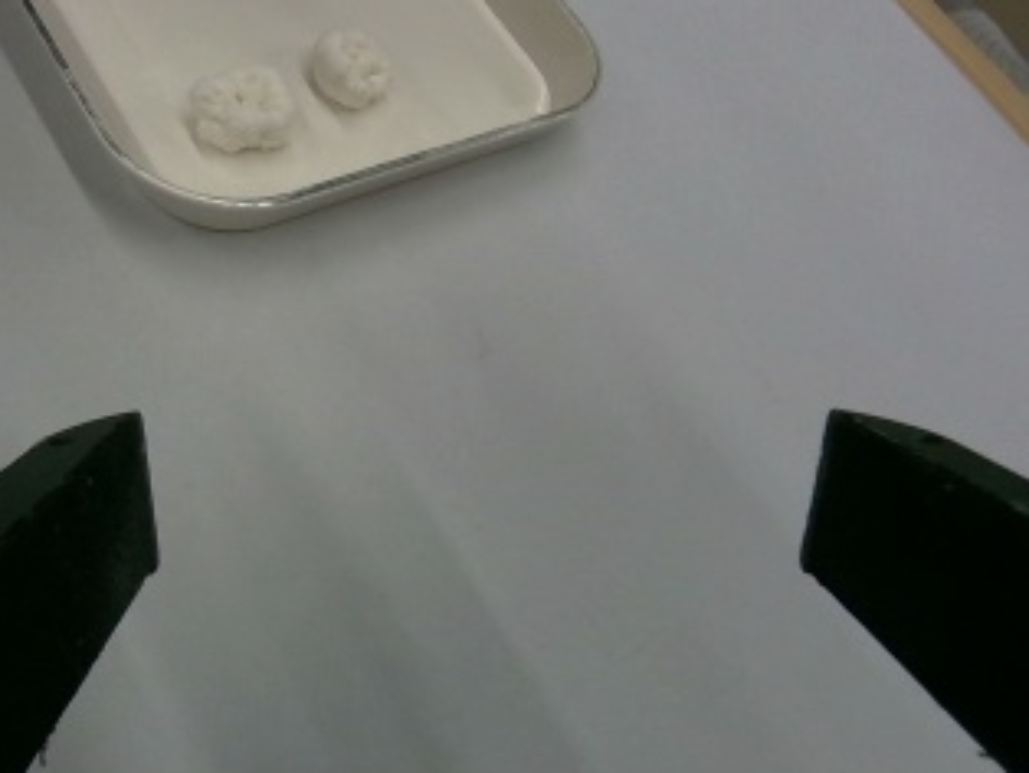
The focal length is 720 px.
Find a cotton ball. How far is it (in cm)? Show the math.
Pixel: (352, 76)
Endpoints: (312, 68), (388, 68)
Span in pixels = 388 − 312 = 76 px
Real span ≈ 2.1 cm
Distance = focal length × real span / span in pixels = 720 × 2.1 / 76 = 19.9 cm
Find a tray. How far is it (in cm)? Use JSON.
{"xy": [496, 67], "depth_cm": 22.4}
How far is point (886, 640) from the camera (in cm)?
8.0
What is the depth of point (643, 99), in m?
0.245
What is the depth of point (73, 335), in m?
0.148
